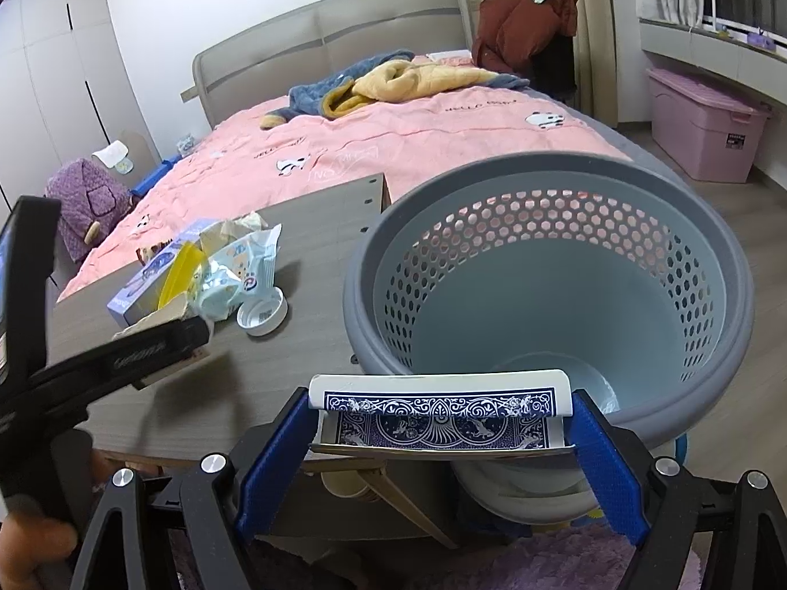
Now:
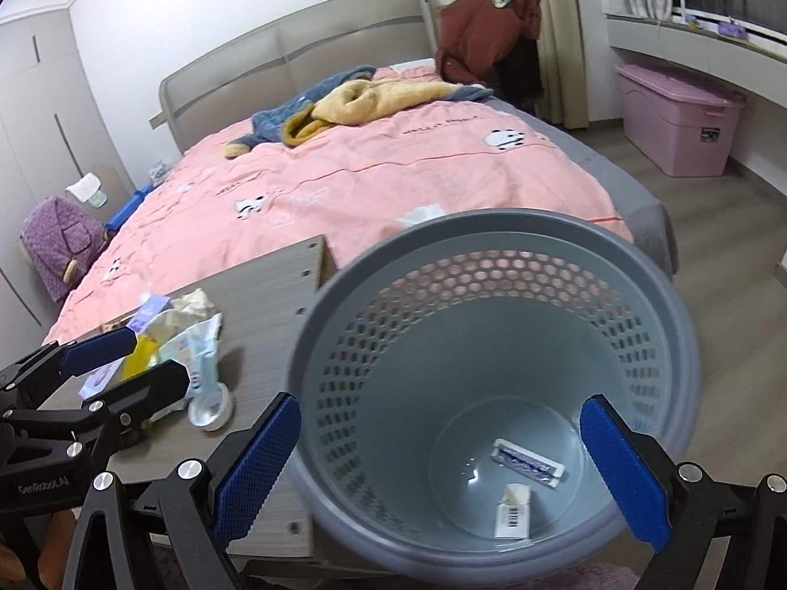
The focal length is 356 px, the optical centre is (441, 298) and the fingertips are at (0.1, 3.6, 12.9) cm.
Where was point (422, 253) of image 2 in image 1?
[486, 185]
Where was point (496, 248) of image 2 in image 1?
[554, 187]
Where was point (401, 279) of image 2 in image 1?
[463, 209]
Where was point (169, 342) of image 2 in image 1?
[222, 250]
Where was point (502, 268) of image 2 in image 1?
[559, 208]
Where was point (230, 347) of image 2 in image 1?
[286, 261]
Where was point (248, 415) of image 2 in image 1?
[305, 318]
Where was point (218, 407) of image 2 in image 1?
[270, 313]
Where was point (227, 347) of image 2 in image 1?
[282, 261]
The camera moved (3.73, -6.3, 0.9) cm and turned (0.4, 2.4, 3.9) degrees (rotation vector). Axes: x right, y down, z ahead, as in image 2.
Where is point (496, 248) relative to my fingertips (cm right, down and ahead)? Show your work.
Match in image 1: (554, 187)
Lens distortion: too large to triangulate
Depth by eye ~ 29.9 cm
Right of the camera = (x - centre x) * depth / focal length = (496 - 441) * 29.9 / 356 = 4.6 cm
Down from the camera = (y - centre y) * depth / focal length = (248 - 298) * 29.9 / 356 = -4.2 cm
Offset = (right, down, depth) - fingertips = (4.6, -4.2, 29.9) - (0.1, 3.6, 12.9) = (4.5, -7.8, 17.0) cm
Between the fingers? no
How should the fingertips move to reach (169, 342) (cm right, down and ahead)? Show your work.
Match in image 1: (222, 250)
Lens distortion: too large to triangulate
Depth by eye ~ 23.8 cm
Right of the camera ~ -23.4 cm
Down from the camera ~ 3.8 cm
Offset = (right, down, depth) - fingertips = (-23.4, 3.8, 23.8) - (0.1, 3.6, 12.9) = (-23.5, 0.2, 10.9) cm
Between the fingers? no
